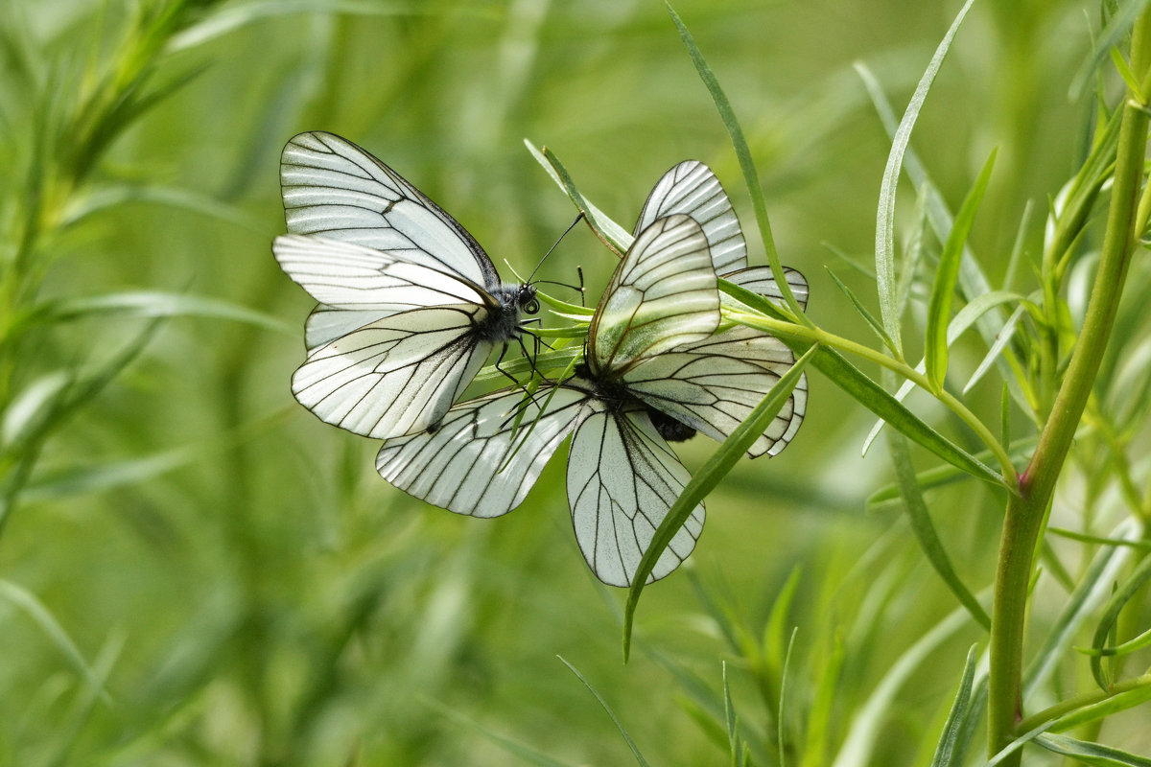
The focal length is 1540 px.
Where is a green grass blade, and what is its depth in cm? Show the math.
Position in the image: (712, 480)
Endpoints: (623, 658), (812, 347)
Span in the image = √((812 - 623)² + (658 - 347)²) = 364 px
Physical span ≈ 4.9 cm
Depth = focal length · physical span / span in the image = 1540 · 4.9 / 364 = 20.7 cm
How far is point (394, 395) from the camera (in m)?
0.268
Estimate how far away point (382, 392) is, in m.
0.266
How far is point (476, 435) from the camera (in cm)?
25.5
